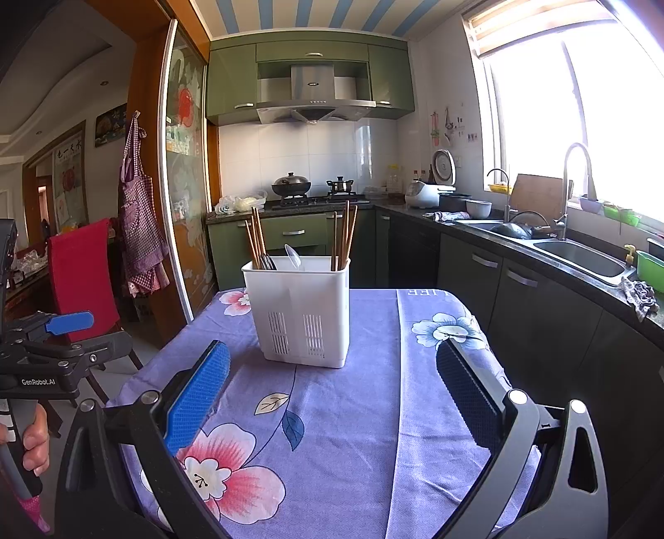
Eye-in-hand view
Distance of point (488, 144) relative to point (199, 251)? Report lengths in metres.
Approx. 2.08 m.
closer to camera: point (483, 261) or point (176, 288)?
Point (483, 261).
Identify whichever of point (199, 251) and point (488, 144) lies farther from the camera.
Point (199, 251).
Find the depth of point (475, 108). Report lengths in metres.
Approx. 1.22 m.
